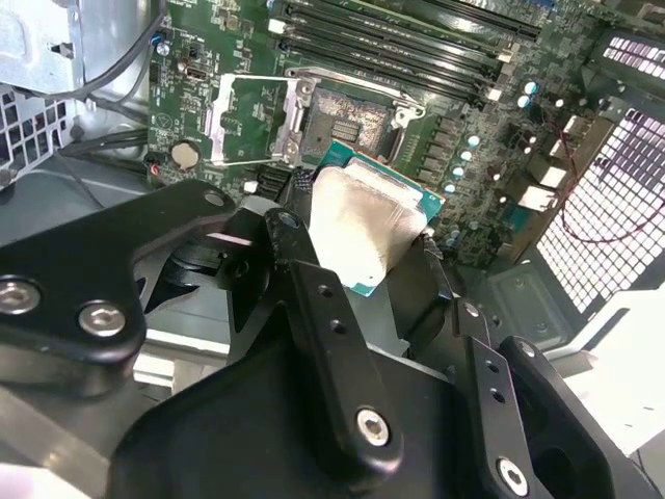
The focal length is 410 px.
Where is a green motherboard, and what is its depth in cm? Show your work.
Pixel: (444, 88)
Edge pixels: (149, 134), (552, 134)
Size in pixels = 552 - 149 = 403 px
Physical size ≈ 29.9 cm
Distance from the camera = focal length * physical size / size in pixels = 410 * 29.9 / 403 = 30.4 cm
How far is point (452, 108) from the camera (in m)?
0.295
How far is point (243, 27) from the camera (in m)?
0.268
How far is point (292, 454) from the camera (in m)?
0.060
